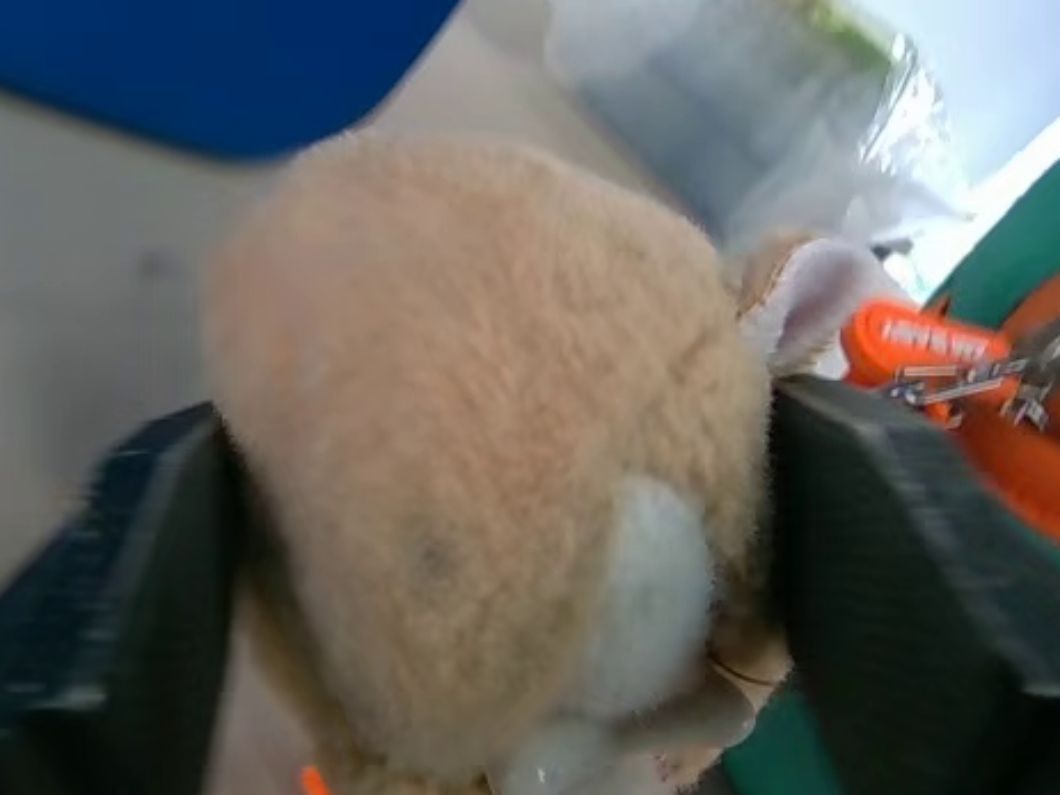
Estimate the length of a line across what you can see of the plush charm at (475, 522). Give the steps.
Actual size ≈ 5.0 cm
Edges: (243, 458), (766, 603)
Size in the image = √((766 − 243)² + (603 − 458)²) = 543 px
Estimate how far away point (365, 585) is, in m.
0.076
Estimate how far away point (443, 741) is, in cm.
7.9
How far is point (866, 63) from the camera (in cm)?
44.6
